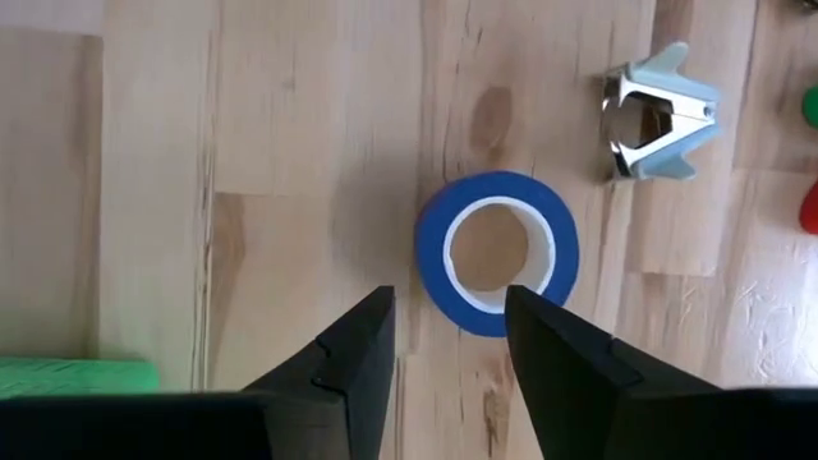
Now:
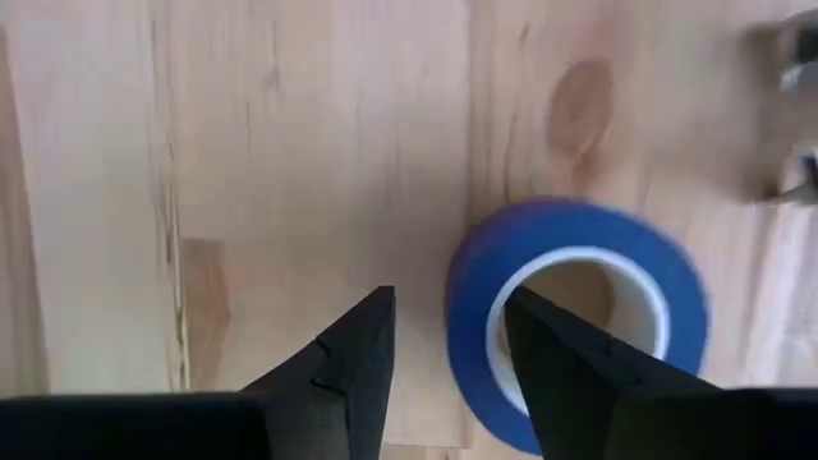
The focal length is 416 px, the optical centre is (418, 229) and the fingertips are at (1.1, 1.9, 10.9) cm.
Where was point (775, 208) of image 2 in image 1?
[612, 188]
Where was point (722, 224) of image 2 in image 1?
[582, 196]
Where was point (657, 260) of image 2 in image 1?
[547, 206]
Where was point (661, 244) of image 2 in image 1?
[548, 195]
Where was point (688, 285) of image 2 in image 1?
[567, 223]
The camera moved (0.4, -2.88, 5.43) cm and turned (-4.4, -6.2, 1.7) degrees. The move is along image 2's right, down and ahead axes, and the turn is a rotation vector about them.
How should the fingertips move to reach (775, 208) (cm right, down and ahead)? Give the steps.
Match in image 1: (612, 188)
Lens distortion: small
Corrected for the turn = (612, 188) rotated by (4.4, 6.2, -1.7) degrees = (671, 145)
Parallax in x = 671 - 775 = -104 px
Pixels from centre = 671 - 418 = 253 px
Depth = (focal length * move right - pixels from centre * move ahead) / parallax = (416 * 0.4 - 253 * 5.43) / (-104) = (166.4 - 1373.79) / (-104) = -1207.39 / (-104) = 11.6 cm
Right of the camera = (x - centre x) * depth / focal length = (775 - 418) * 11.6 / 416 = 10.0 cm
Down from the camera = (y - centre y) * depth / focal length = (208 - 229) * 11.6 / 416 = -0.6 cm
From the fingertips = (right, down, depth) - fingertips = (10.0, -0.6, 11.6) - (1.1, 1.9, 10.9) = (8.9, -2.5, 0.7) cm
If I closed now, would that point be between the fingertips? no
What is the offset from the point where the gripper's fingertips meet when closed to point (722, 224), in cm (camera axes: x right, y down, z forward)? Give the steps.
Match in image 1: (582, 196)
Lens distortion: small
Corrected for the turn = (582, 196) rotated by (4.4, 6.2, -1.7) degrees = (637, 155)
Parallax in x = 637 - 722 = -85 px
Pixels from centre = 637 - 418 = 219 px
Depth = (focal length * move right - pixels from centre * move ahead) / parallax = (416 * 0.4 - 219 * 5.43) / (-85) = (166.4 - 1189.17) / (-85) = -1022.77 / (-85) = 12.0 cm
Right of the camera = (x - centre x) * depth / focal length = (722 - 418) * 12.0 / 416 = 8.8 cm
Down from the camera = (y - centre y) * depth / focal length = (224 - 229) * 12.0 / 416 = -0.1 cm
From the fingertips = (right, down, depth) - fingertips = (8.8, -0.1, 12.0) - (1.1, 1.9, 10.9) = (7.7, -2.0, 1.1) cm
If I closed now, would that point be between the fingertips? no
